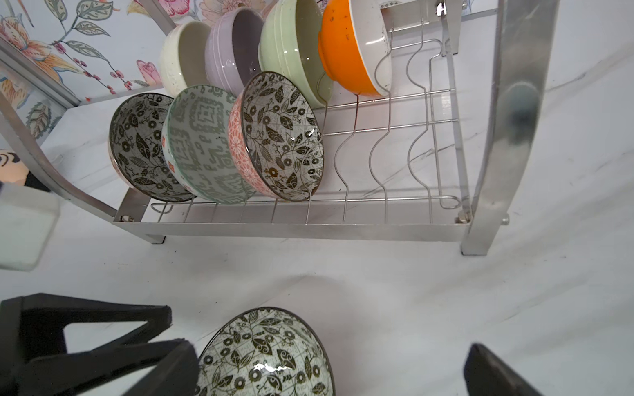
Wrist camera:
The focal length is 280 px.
> Between the bowl @ (269, 378) and pixel (104, 116), which is nearer the lens?
bowl @ (269, 378)
> Seen from the camera, which is farther off, pixel (592, 226) or pixel (523, 24)?
pixel (592, 226)
> What depth would a depth sensor at the camera report for pixel (164, 237) in m? No need to be exact. Digits only.
0.37
> Tell me how far into the scene pixel (218, 374) sits, measured from the camera. Measure in m. No need to be exact. Digits only.
0.23
> i need the depth for pixel (341, 151)
Measure in m. No need to be exact. Digits only.
0.35
> Tell me how far into the scene pixel (306, 215) sits, measured from the camera. Measure in m. No need to be exact. Digits only.
0.31
> What's the distance between pixel (306, 215) and the bowl @ (269, 378) in m? No need to be exact. Digits only.
0.15
> How far does pixel (341, 151) sit from pixel (592, 226) in m? No need to be exact. Digits only.
0.25
